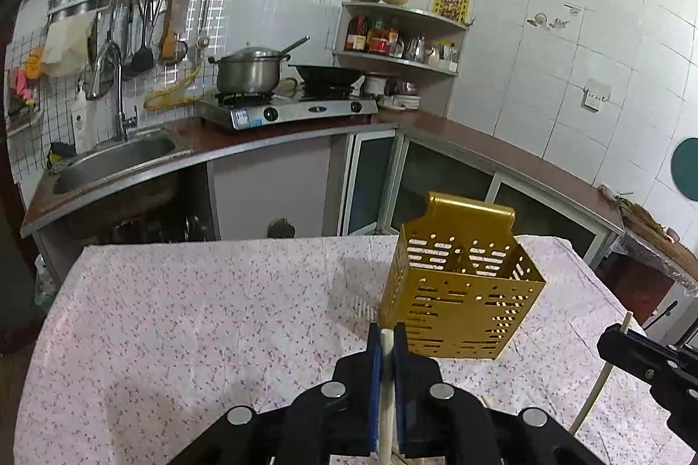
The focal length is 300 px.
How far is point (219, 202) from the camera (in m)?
0.853
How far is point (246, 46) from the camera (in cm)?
101.6
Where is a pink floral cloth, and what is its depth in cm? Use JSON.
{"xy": [156, 338], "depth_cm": 26.0}
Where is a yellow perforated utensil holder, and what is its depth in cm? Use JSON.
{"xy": [463, 284], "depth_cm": 27.1}
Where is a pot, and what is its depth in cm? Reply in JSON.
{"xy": [253, 69], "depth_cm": 81.1}
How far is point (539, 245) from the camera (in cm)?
61.7
